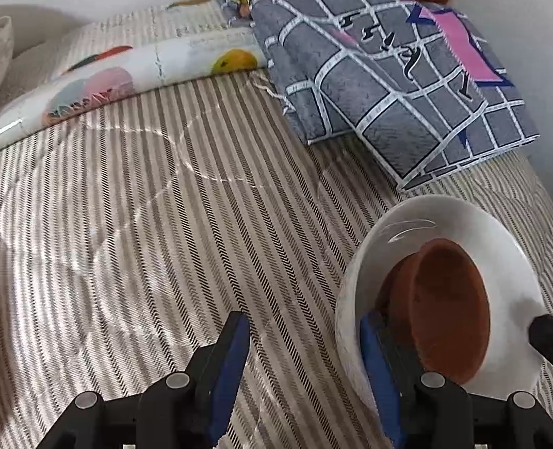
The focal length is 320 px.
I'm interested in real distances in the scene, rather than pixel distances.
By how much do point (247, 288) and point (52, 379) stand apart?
0.432ft

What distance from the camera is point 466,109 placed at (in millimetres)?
237

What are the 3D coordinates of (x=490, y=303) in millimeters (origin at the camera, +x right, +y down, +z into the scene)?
(124, 45, 151)

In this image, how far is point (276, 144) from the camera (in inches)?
8.76

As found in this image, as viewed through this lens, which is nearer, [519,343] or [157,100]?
[519,343]

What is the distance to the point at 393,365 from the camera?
8.0cm

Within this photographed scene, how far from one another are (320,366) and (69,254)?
0.163m

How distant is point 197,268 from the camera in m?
0.174

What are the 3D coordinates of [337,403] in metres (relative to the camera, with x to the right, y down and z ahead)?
(0.032, 0.097, 0.150)

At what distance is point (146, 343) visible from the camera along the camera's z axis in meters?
0.152

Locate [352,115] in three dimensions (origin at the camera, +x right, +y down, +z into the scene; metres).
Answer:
(0.046, -0.068, 0.185)

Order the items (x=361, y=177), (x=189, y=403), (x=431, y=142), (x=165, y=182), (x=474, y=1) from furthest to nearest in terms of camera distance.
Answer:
(x=474, y=1) → (x=361, y=177) → (x=165, y=182) → (x=431, y=142) → (x=189, y=403)

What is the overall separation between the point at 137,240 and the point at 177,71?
0.137 metres

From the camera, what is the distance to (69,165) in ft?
0.633

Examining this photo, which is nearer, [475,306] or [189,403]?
[189,403]

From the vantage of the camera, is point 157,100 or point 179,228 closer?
point 179,228

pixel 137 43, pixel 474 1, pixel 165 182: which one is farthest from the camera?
pixel 474 1

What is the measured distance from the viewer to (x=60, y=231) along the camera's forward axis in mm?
172

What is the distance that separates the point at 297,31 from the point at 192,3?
0.225 metres

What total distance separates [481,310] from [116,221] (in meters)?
0.217

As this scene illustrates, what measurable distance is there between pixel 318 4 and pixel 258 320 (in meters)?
0.235

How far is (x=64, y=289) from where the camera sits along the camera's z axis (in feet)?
0.511

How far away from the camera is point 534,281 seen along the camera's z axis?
0.132 meters
